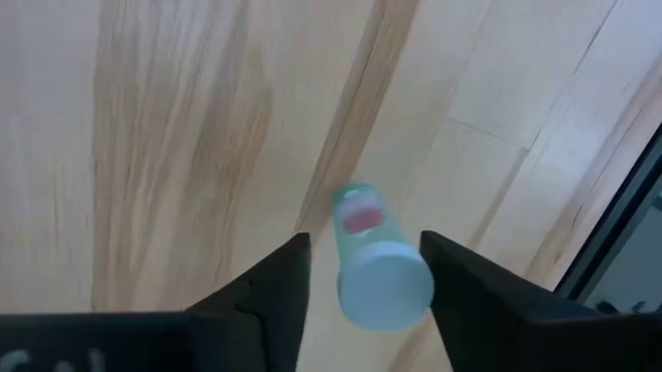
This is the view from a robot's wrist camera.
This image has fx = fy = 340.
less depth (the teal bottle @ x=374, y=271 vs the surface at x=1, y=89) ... the teal bottle @ x=374, y=271
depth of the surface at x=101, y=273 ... 5.8 in
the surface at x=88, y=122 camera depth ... 5.0 in
